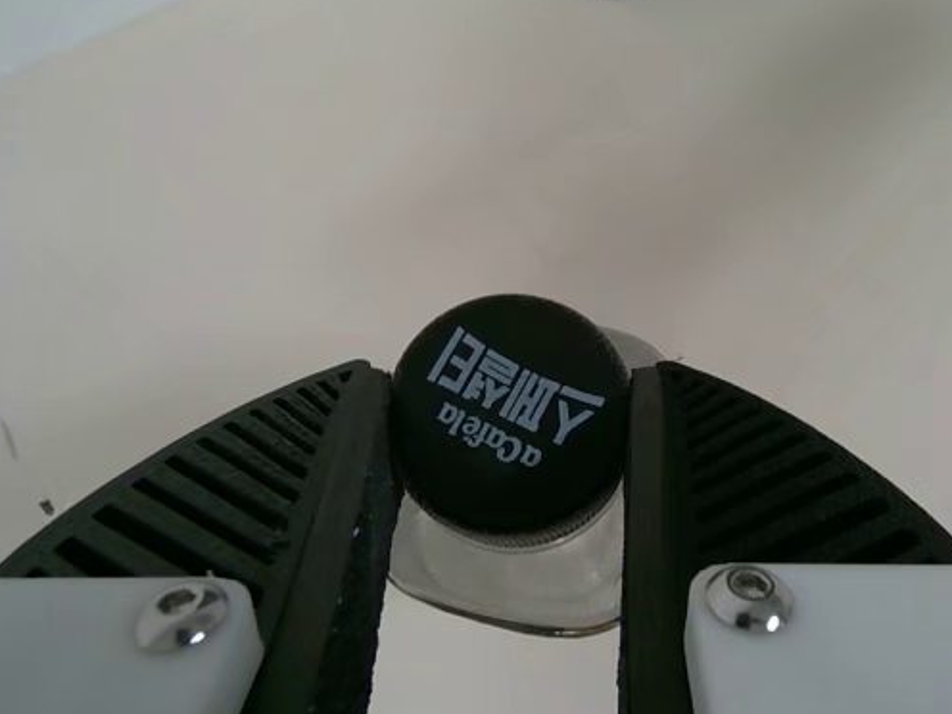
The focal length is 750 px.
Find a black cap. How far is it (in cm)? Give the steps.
Position in the image: (511, 386)
Edge pixels: (510, 296), (510, 544)
Size in the image = 544 - 296 = 248 px
True size ≈ 3.9 cm
Distance from the camera = focal length × true size / size in the image = 750 × 3.9 / 248 = 11.8 cm
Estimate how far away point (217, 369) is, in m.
0.325
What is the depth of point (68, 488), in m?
0.302
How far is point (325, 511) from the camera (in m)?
0.089
